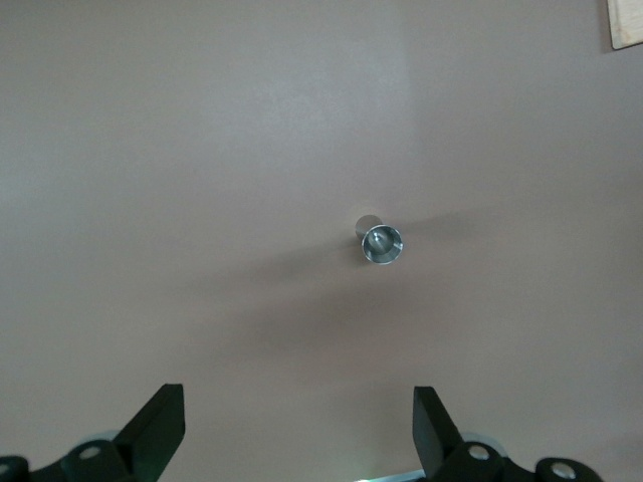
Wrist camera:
Operator: Say whether the surface at column 612, row 420 sits closer to the lens than the surface at column 296, row 141 does. True or false?
Robot: False.
Operator: Is the surface at column 527, row 239 nearer than 0.9 meters to the camera or not? True or false?
Robot: True.
Operator: How far does the camera sit from the surface at column 83, row 378 in m?
Robot: It's about 0.605 meters away.
Operator: Please tell me the depth of the surface at column 259, row 32 as seen from the camera. Report lengths in m.
Robot: Around 0.510 meters.
Operator: What depth would a depth sensor at the camera report for the surface at column 87, row 194 in m?
Robot: Close to 0.546 meters.
Operator: What's the length of the vector from the surface at column 259, row 32 to the surface at column 296, row 141 in m?
Robot: Somewhere around 0.147 meters.
